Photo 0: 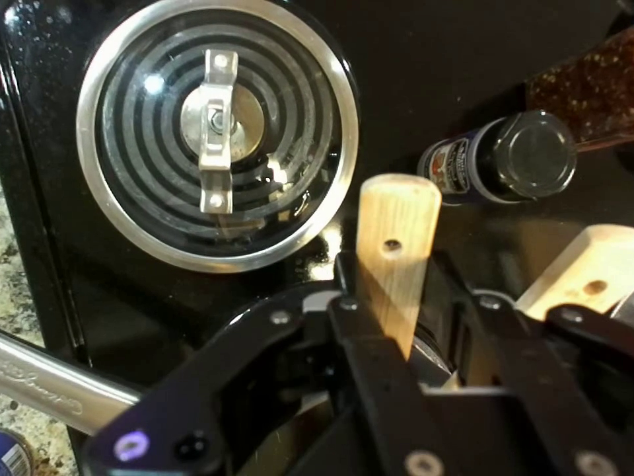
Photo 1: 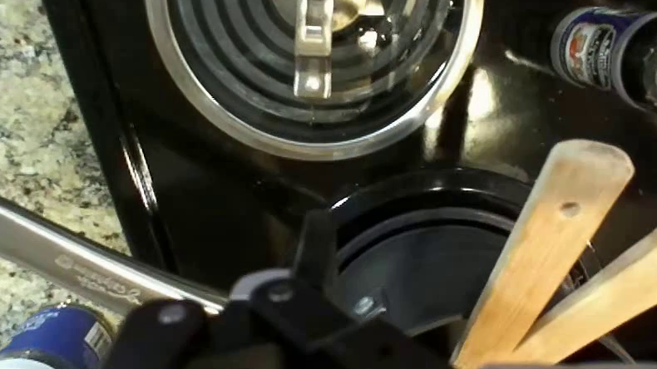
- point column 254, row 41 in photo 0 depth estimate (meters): 0.31
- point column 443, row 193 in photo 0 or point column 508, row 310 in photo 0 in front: point column 508, row 310 in photo 0
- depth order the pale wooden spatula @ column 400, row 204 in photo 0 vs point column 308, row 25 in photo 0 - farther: point column 308, row 25 in photo 0
